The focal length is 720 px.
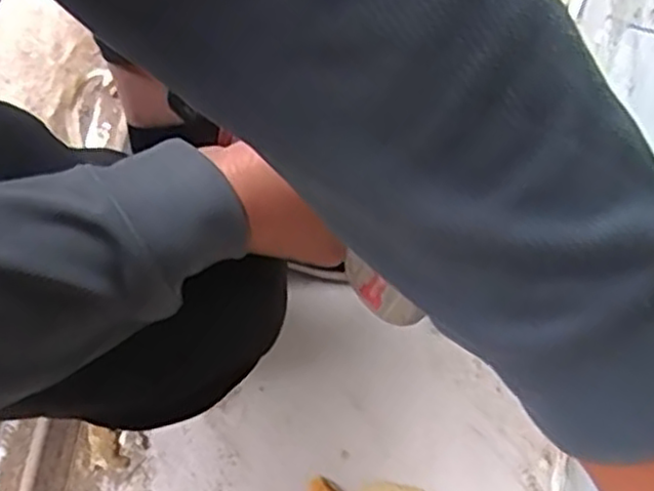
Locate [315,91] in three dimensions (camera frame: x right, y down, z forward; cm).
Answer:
(-0.4, -3.8, 18.3)

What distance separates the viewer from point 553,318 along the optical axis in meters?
0.207

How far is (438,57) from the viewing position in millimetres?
175

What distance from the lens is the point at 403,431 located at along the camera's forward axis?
0.574m

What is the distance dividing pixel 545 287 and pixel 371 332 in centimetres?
41.1

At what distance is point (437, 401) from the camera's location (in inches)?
22.84

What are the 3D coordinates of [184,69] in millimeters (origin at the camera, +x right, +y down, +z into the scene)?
(-39, -47, 193)

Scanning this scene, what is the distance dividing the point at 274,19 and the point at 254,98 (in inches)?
0.92

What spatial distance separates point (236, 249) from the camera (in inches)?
14.82

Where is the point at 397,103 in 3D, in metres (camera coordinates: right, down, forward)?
(0.017, -0.035, 0.180)

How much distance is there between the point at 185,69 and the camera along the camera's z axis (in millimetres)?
193

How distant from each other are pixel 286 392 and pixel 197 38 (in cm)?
43.9

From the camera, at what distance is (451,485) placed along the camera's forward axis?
0.556 metres

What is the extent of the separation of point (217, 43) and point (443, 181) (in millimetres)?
67

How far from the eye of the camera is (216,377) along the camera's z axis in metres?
0.474

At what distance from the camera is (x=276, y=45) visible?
0.178m
